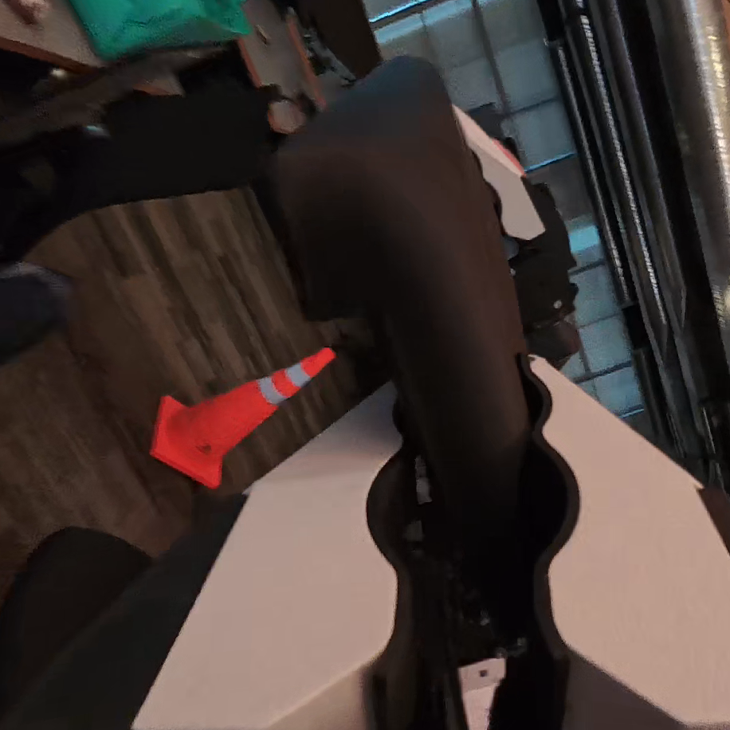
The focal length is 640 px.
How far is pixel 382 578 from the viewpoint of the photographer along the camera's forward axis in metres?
0.078

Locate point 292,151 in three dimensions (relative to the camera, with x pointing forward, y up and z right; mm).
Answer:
(91, 28, -8)

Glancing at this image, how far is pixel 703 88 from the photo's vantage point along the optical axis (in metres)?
3.233

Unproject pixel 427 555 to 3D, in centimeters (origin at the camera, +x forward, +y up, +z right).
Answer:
(12.5, -3.9, 1.4)

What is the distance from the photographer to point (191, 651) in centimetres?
7.3

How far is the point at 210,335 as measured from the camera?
125.99 inches

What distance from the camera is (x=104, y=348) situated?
2423mm

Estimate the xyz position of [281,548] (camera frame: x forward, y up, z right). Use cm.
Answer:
(8.6, -2.5, -1.0)

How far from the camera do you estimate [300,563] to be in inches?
3.26

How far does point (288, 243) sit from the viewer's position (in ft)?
0.304

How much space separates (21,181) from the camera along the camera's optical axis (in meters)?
1.353

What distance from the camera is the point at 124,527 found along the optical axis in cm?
214.7
